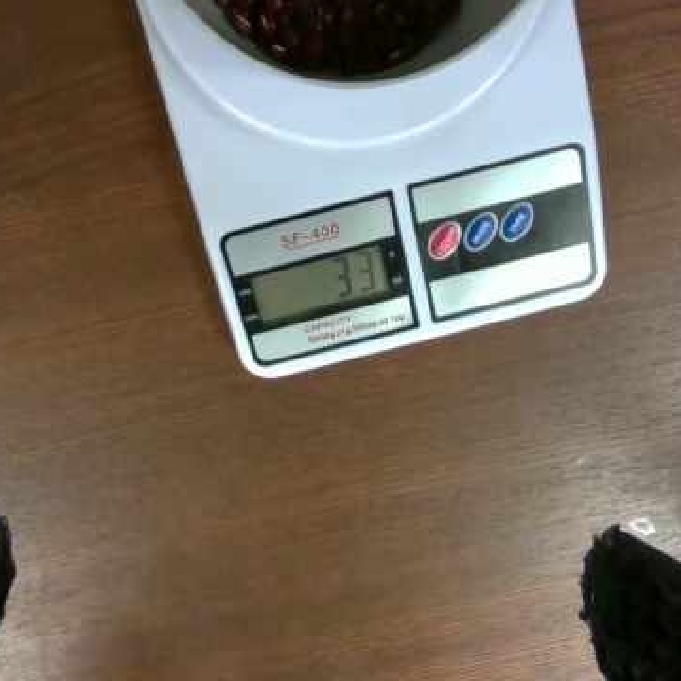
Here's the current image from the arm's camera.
**Question:** After rotating this photo by 360 degrees, is the display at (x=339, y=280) to the left or right of the red button at (x=445, y=239)?
1. right
2. left
**Answer:** 2

**Question:** With the camera looking straight north, which compass direction, east or west, leads from the display toward the red button at (x=445, y=239)?
1. east
2. west
**Answer:** 1

**Question:** To move the blue button at (x=521, y=216) away from the middle of the image, do I slide it left or right?
1. right
2. left
**Answer:** 1

**Question:** Which side edge of the image, right or left, would the blue button at (x=521, y=216) reach if pushed sideways along the longest route out?
1. left
2. right
**Answer:** 1

